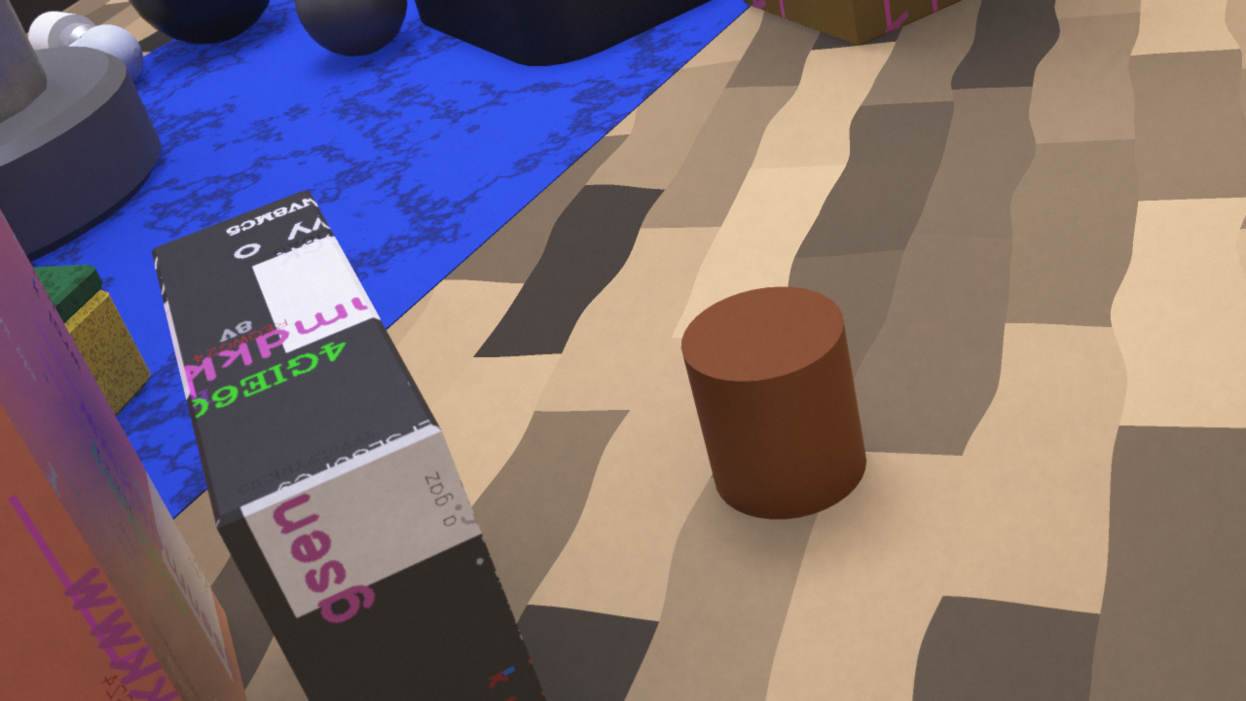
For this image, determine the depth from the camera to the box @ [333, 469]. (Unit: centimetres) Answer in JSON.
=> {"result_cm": 14.0}
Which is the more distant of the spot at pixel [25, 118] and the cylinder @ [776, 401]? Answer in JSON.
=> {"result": "spot at pixel [25, 118]"}
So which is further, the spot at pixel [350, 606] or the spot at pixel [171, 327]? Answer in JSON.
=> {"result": "spot at pixel [171, 327]"}
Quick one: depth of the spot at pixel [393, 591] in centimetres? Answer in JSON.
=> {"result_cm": 15.0}
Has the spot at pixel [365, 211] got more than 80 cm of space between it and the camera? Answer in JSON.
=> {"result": false}
